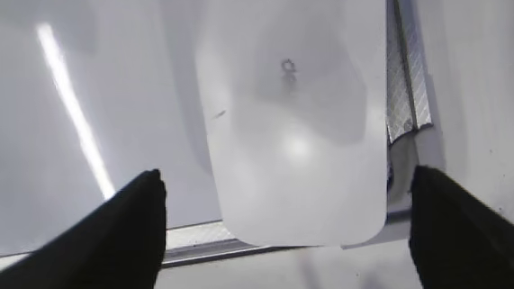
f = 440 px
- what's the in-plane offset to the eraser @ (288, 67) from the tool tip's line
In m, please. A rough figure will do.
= right: 0.00, up: 0.03
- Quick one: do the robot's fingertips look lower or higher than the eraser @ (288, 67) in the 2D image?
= lower
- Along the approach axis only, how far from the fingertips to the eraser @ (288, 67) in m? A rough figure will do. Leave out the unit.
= 0.03
